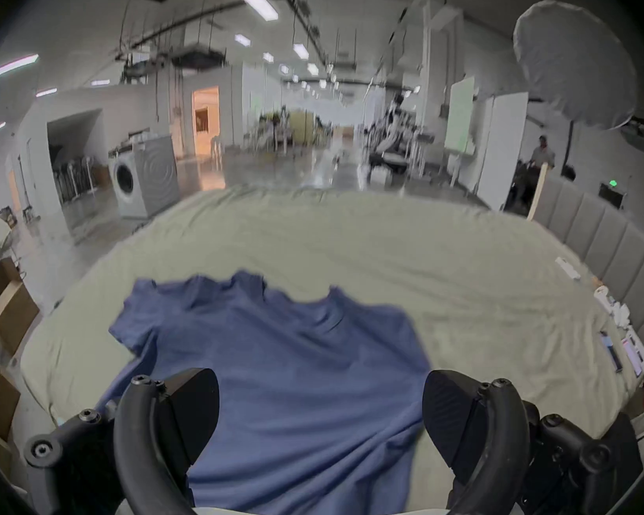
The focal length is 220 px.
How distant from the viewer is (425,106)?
440.3cm

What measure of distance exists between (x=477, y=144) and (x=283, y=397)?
4.356 metres

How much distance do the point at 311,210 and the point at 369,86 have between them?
7.105m

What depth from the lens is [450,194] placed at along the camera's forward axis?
121.96 inches

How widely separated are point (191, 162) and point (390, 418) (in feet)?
21.801

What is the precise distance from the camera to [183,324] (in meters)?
0.316

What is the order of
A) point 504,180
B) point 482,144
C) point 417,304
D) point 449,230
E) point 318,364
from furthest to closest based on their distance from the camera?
point 482,144, point 504,180, point 449,230, point 417,304, point 318,364

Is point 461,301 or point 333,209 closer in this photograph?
point 461,301

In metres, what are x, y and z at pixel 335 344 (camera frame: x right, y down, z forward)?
(0.020, 0.130, 0.316)

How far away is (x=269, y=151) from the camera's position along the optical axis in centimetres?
563.5

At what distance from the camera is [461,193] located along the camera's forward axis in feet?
10.704

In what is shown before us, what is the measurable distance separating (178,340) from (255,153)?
242.09 inches

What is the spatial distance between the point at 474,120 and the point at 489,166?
44.90 inches

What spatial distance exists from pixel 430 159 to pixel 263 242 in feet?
18.853

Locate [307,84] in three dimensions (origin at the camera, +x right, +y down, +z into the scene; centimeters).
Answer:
(-43.7, -535.4, 560.6)

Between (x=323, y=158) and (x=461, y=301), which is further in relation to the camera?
(x=323, y=158)

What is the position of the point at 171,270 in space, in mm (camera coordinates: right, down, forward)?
(-361, 28, 461)

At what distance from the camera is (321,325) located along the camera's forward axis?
1.128 ft

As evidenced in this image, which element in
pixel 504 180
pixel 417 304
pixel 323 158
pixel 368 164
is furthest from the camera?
pixel 323 158

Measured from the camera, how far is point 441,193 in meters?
3.030

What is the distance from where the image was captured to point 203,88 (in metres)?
5.007

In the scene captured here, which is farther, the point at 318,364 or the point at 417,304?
the point at 417,304

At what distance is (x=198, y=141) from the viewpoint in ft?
19.225
